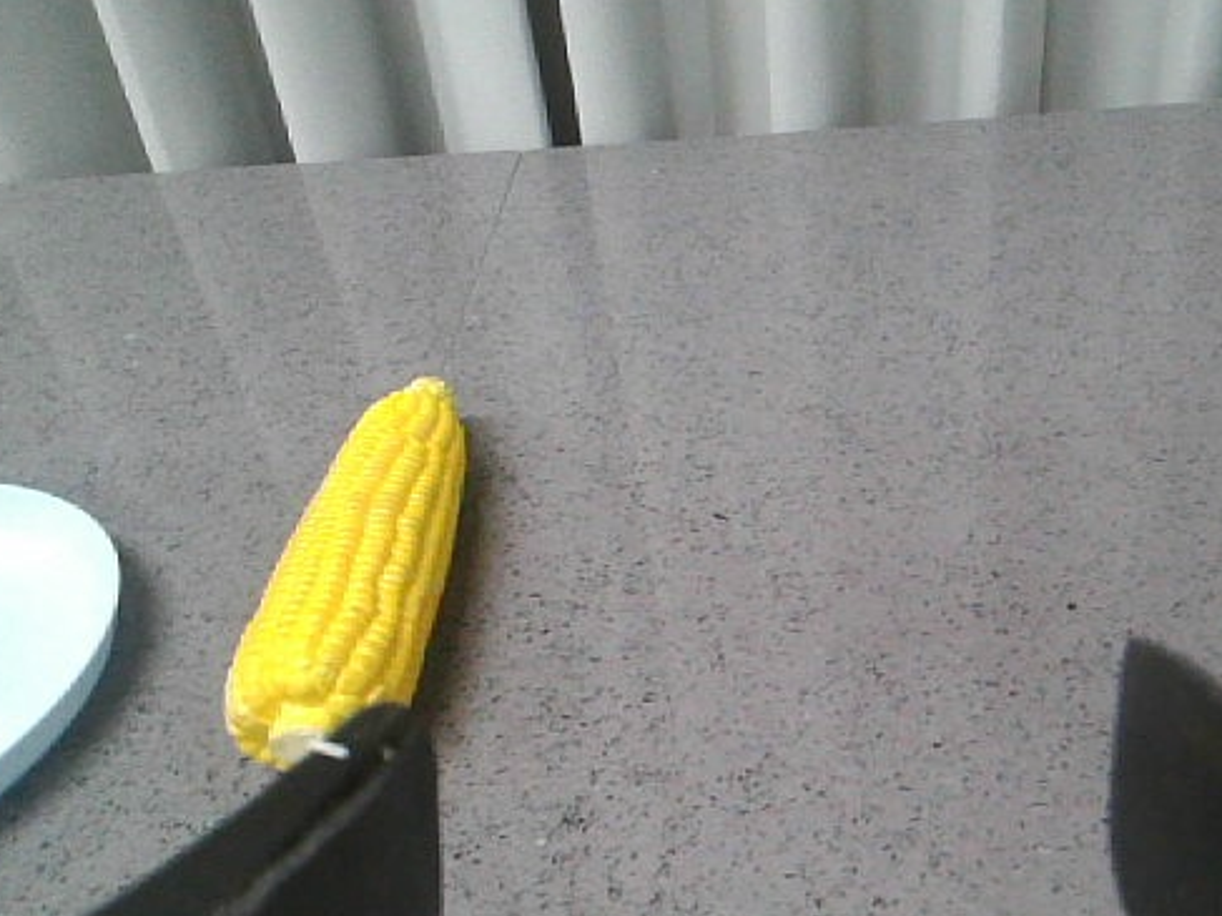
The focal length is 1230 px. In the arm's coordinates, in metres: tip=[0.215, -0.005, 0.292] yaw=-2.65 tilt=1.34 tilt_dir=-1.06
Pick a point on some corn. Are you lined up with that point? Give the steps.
Corn: at (357, 568)
Going straight down, the gripper lands: below the image
Offset right in the image ≈ -0.135 m
Offset up in the image ≈ 0.202 m
Image right, in the arm's axes = (cos(yaw), sin(yaw)) = (cos(-2.65), sin(-2.65)) = (-0.882, -0.472)
Image up, in the arm's axes = (-sin(yaw), cos(yaw)) = (0.472, -0.882)
Move = offset right × image right + offset up × image up = -0.135 × (-0.882, -0.472) + 0.202 × (0.472, -0.882) = (0.214, -0.114) m
New position = tip + move = (0.215, -0.005) + (0.214, -0.114) = (0.429, -0.119) m
Length of the move = √(0.214² + (-0.114)²) = 0.242 m
Lined up (within 0.02 m)? 0.242 ≥ 0.02, so no
